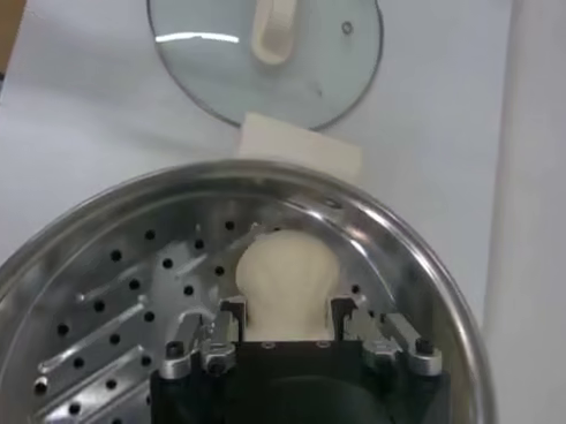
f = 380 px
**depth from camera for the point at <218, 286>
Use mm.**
I'd say 262 millimetres.

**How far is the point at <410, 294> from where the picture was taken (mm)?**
The depth is 251 millimetres.

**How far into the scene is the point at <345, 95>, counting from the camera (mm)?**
Around 467 millimetres.

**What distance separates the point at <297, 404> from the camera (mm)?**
127 millimetres from the camera.

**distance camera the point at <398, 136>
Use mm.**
About 481 millimetres from the camera.

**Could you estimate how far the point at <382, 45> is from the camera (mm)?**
About 491 millimetres.

